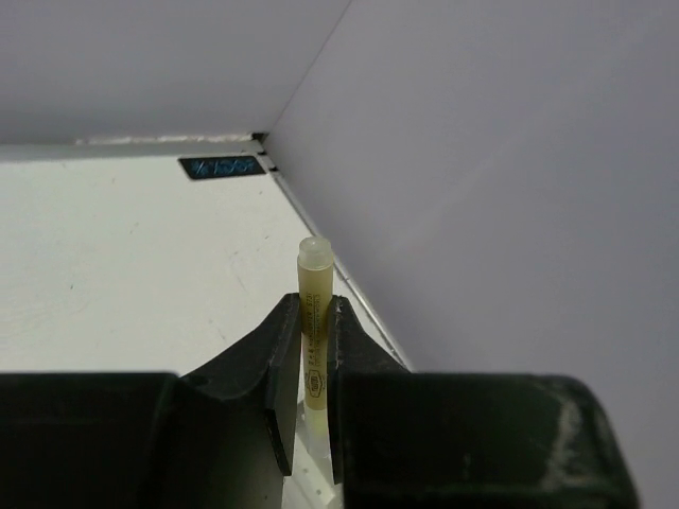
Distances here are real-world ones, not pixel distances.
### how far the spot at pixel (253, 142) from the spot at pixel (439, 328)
The straight-line distance between the spot at pixel (253, 142) and the spot at pixel (439, 328) is 34 centimetres.

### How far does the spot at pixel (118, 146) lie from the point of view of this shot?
The depth at the spot at pixel (118, 146) is 43 centimetres.

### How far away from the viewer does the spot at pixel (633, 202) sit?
From the lens, the spot at pixel (633, 202) is about 35 centimetres away.

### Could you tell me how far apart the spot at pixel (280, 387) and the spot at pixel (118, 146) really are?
Measured point to point, the spot at pixel (280, 387) and the spot at pixel (118, 146) are 44 centimetres apart.

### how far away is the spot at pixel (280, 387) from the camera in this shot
The spot at pixel (280, 387) appears at a camera distance of 7 centimetres.

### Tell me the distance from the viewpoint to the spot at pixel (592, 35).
The spot at pixel (592, 35) appears at a camera distance of 34 centimetres.

